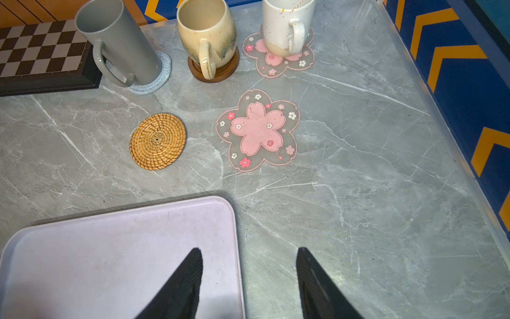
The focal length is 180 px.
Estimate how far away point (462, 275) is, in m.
0.238
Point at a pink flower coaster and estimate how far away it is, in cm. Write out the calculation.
Location: (257, 126)
Edges: (219, 136), (298, 122)
Apparent span = √((298 − 219)² + (136 − 122)²) = 80 px
True span ≈ 14.5 cm
Distance from the camera = focal length × true span / apparent span = 180 × 14.5 / 80 = 32.6 cm
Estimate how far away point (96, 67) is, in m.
0.392
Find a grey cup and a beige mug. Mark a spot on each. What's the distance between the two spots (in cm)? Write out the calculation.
Grey cup: pixel (140, 62), depth ≈ 33.6 cm
Beige mug: pixel (208, 32), depth ≈ 28.3 cm
Difference across the image ≈ 14.0 cm
Depth difference = 33.6 − 28.3 = 5.3 cm
Straight-line distance = √(difference across the image² + depth difference²) = √(14.0² + 5.3²) = 15.0 cm
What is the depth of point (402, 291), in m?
0.239
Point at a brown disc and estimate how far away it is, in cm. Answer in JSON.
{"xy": [158, 137], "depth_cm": 33.6}
